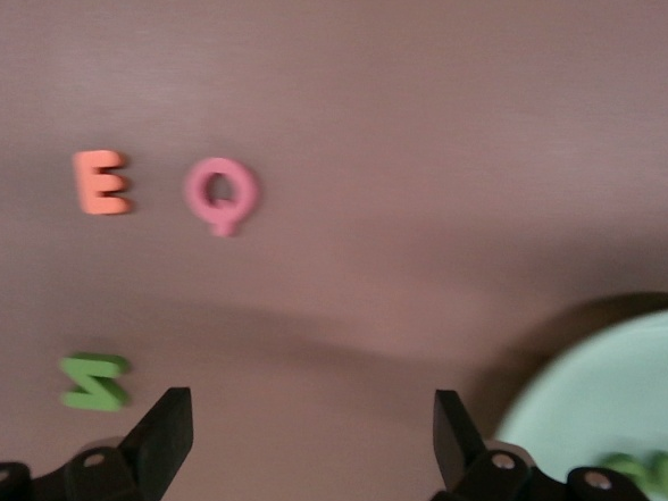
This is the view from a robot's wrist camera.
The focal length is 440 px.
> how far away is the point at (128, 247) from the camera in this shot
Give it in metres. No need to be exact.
approx. 0.24 metres
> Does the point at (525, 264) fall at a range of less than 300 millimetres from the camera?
yes
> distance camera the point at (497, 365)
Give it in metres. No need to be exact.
approx. 0.23 metres
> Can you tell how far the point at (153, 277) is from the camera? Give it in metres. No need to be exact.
approx. 0.24 metres
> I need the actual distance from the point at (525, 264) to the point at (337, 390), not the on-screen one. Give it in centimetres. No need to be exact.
approx. 12 centimetres
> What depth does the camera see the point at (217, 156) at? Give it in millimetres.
approx. 224 millimetres
